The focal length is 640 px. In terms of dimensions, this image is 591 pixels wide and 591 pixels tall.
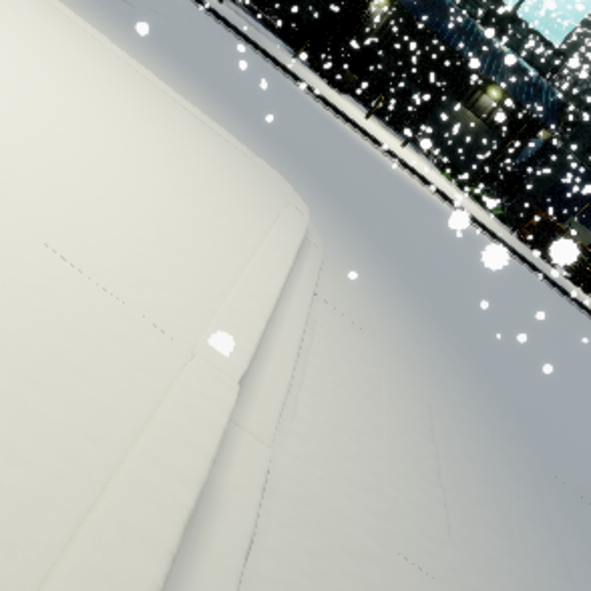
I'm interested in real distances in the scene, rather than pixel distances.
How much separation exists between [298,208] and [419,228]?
754cm

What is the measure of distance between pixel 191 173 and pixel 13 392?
396cm

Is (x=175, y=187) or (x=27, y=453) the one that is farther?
(x=175, y=187)

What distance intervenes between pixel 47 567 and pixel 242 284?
290cm

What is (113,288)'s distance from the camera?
3.82 m

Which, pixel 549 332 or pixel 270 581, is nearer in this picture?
pixel 270 581

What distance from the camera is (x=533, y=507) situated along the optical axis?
6.10 meters

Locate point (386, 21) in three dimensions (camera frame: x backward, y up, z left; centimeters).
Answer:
(-3978, 1785, -598)

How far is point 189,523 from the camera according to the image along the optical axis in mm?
3090

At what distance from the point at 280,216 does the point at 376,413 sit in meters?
2.64

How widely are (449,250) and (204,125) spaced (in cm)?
854

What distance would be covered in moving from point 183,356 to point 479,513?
2.93 meters

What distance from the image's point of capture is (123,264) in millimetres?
4088

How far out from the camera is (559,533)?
6.02 m

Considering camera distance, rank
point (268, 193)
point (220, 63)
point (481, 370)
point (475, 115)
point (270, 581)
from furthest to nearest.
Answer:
point (475, 115), point (220, 63), point (481, 370), point (268, 193), point (270, 581)

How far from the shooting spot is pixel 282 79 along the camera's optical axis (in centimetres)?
2117

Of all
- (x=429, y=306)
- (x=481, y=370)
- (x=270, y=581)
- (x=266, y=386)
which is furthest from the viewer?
(x=429, y=306)

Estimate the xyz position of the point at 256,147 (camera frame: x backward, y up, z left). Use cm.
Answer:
(-1043, 247, 62)

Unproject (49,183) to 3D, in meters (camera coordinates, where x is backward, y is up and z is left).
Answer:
(-4.28, 0.76, 1.62)

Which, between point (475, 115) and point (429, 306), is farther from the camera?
point (475, 115)

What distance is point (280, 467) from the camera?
13.1 ft

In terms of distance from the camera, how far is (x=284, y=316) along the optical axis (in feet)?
18.3

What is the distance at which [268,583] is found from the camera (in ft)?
10.6
